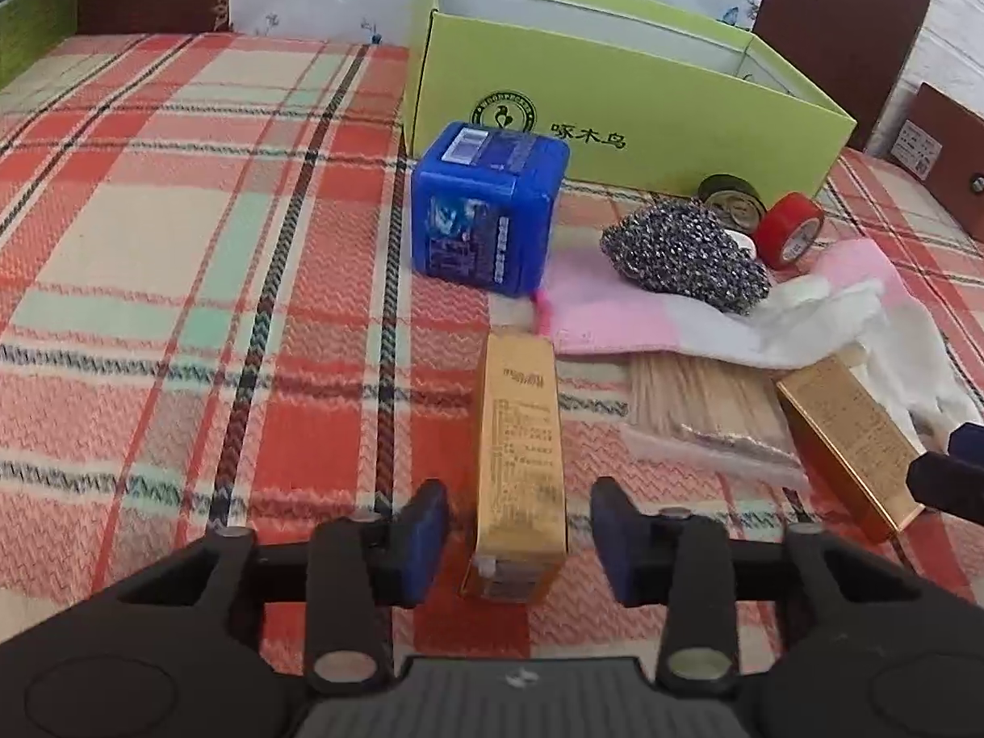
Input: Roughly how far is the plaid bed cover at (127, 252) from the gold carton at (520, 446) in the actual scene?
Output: 7.7 inches
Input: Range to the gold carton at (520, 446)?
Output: 6.1 inches
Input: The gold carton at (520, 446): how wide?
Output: 0.9 inches
